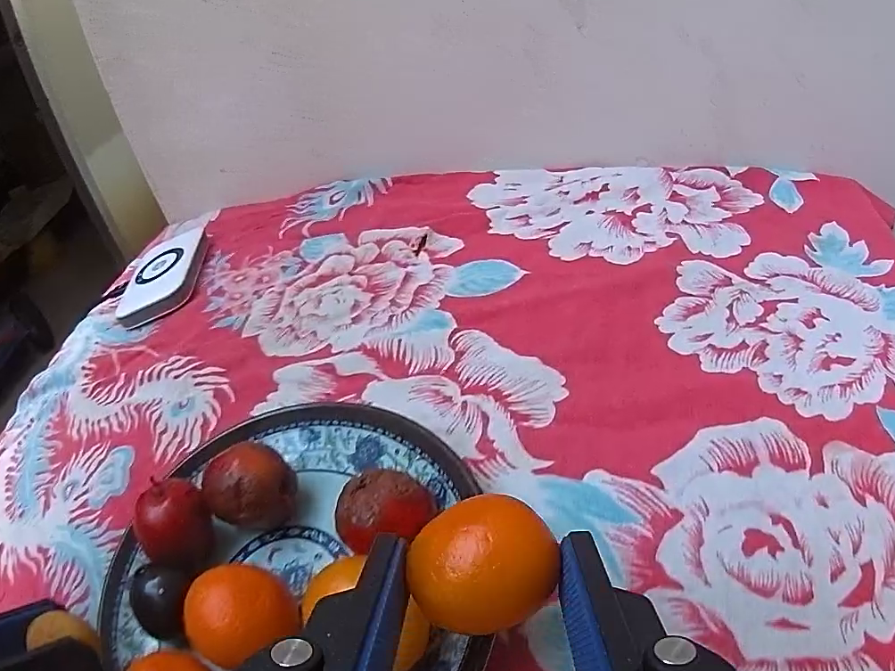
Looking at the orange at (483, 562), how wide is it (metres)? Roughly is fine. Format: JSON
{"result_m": 0.03}
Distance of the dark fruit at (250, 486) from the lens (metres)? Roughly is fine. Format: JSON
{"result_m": 0.17}
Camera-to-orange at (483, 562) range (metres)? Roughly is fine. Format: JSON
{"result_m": 0.11}
